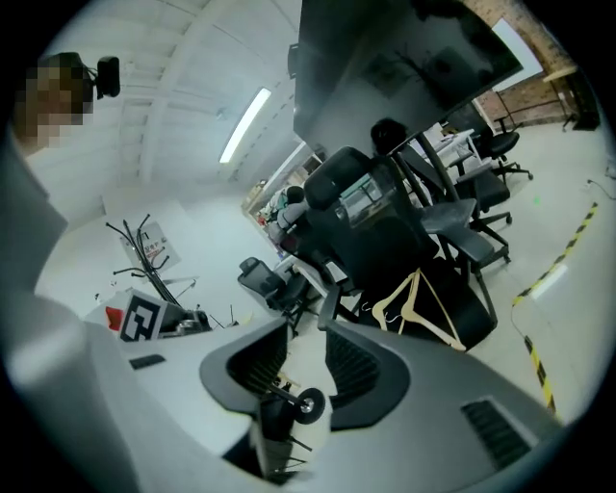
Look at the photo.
Checking the spot at (x=350, y=260) against the spot at (x=323, y=271), the farther from the camera turns out to be the spot at (x=323, y=271).
Between the spot at (x=234, y=185) and the spot at (x=320, y=206), the one closer to the camera is the spot at (x=320, y=206).
From the camera, the spot at (x=372, y=211) is more distant than the spot at (x=431, y=334) by 304 mm.
